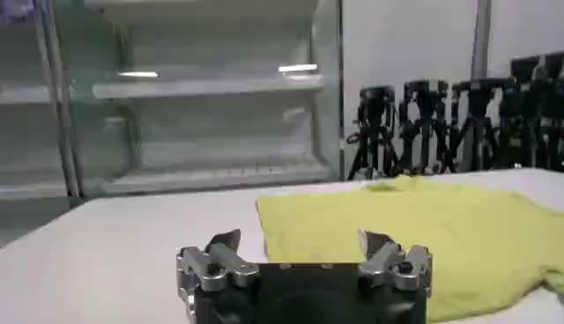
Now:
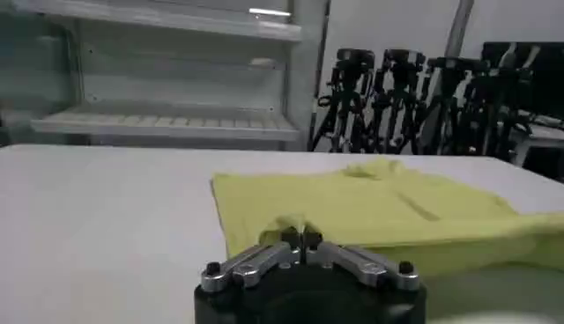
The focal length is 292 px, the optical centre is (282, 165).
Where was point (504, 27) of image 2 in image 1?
[530, 43]
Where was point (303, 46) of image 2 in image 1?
[325, 91]
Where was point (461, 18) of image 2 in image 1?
[480, 42]
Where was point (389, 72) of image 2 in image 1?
[412, 103]
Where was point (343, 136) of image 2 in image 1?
[376, 169]
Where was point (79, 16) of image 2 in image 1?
[139, 96]
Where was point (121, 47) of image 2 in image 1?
[170, 116]
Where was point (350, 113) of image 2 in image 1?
[379, 146]
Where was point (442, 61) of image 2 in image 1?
[466, 85]
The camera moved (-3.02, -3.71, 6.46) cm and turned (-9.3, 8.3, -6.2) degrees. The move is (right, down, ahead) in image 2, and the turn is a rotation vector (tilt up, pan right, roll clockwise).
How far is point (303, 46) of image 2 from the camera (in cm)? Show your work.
Same point in image 1: (325, 91)
Lens distortion: small
Without the rotation = (325, 91) rotated by (9.3, -8.3, 6.2) degrees = (294, 42)
Parallax in x = 294 - 303 = -9 px, too small to triangulate
Estimated depth ≈ 110.2 cm
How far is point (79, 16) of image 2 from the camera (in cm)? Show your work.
Same point in image 1: (139, 96)
Lens distortion: small
Without the rotation = (139, 96) rotated by (9.3, -8.3, 6.2) degrees = (84, 14)
Parallax in x = 84 - 79 = 5 px, too small to triangulate
Estimated depth ≈ 89.3 cm
